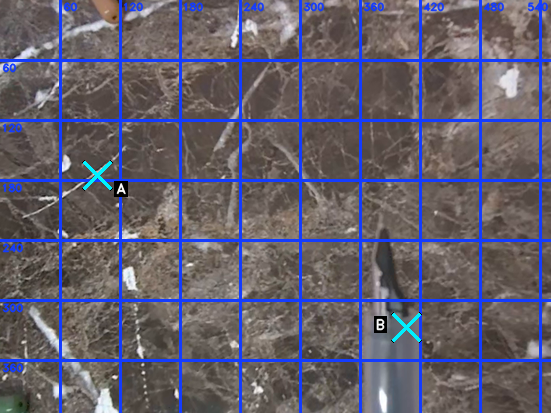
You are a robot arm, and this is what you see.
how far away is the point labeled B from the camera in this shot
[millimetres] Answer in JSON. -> {"value_mm": 79}
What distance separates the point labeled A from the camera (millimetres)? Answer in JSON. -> {"value_mm": 269}
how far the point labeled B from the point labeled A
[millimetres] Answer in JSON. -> {"value_mm": 218}
